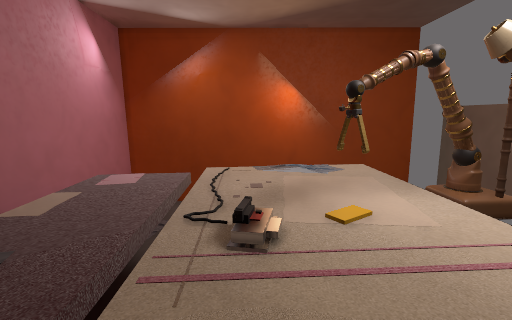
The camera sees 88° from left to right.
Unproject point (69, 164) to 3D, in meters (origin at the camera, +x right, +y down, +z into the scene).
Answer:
(-1.710, 0.041, 2.453)

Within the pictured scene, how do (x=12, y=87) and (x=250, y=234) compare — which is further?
(x=12, y=87)

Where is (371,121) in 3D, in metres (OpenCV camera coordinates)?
(1.640, -0.547, 3.797)

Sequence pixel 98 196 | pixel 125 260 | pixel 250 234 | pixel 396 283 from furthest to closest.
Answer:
pixel 98 196, pixel 125 260, pixel 250 234, pixel 396 283

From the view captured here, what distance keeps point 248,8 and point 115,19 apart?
5.247ft

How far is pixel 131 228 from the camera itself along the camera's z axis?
1.275 metres

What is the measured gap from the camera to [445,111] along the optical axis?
1.636m

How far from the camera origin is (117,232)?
1.233 m

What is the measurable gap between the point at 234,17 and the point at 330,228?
9.304ft

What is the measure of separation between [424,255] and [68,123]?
2843mm

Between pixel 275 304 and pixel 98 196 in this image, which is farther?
pixel 98 196

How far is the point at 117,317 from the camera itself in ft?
2.285

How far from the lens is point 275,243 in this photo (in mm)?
1084

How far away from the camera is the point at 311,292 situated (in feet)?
2.568

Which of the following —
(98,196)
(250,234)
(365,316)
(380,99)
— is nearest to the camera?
(365,316)

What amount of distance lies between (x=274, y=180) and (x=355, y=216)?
0.900 m

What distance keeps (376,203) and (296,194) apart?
47.5 cm

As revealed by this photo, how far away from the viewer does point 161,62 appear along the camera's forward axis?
354.7 cm

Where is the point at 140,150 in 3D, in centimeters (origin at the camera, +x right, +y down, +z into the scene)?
(-160.9, -13.2, 372.7)

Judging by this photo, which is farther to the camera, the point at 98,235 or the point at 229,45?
the point at 229,45

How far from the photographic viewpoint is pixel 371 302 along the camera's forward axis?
2.420ft

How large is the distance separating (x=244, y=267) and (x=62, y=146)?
2.264 m

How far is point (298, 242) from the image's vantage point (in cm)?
108.9
